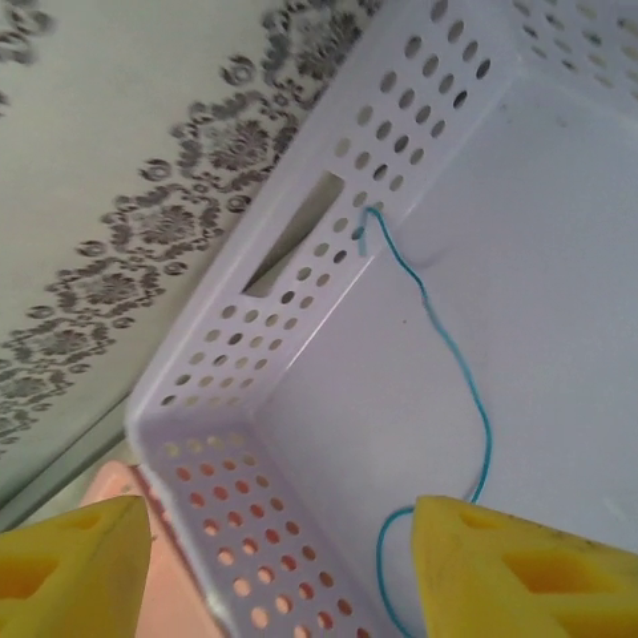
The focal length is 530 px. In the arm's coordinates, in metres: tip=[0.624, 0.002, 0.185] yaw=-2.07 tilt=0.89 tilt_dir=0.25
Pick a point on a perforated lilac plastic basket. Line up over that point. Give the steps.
Perforated lilac plastic basket: pixel (521, 136)
Going straight down, the gripper lands at: (533, 452)
Gap right in the picture ~ 0.007 m (measured in the arm's xy plane; from this camera angle, the point appears left of the landing spot)
Gap up in the picture ~ 0.138 m
Picture right, in the arm's axes = (cos(yaw), sin(yaw)) = (cos(-2.07), sin(-2.07)) = (-0.479, -0.878)
Picture up, in the arm's axes = (-sin(yaw), cos(yaw)) = (0.878, -0.479)
Move = gap right * picture right + gap up * picture up = 0.007 * (-0.479, -0.878) + 0.138 * (0.878, -0.479) = (0.118, -0.072) m
Target = tip + move = (0.624, 0.002) + (0.118, -0.072) = (0.742, -0.070) m
Distance to move = sqrt(0.118**2 + (-0.072)**2) = 0.138 m
Already lined up (within 0.02 m)? 0.138 >= 0.02, so no
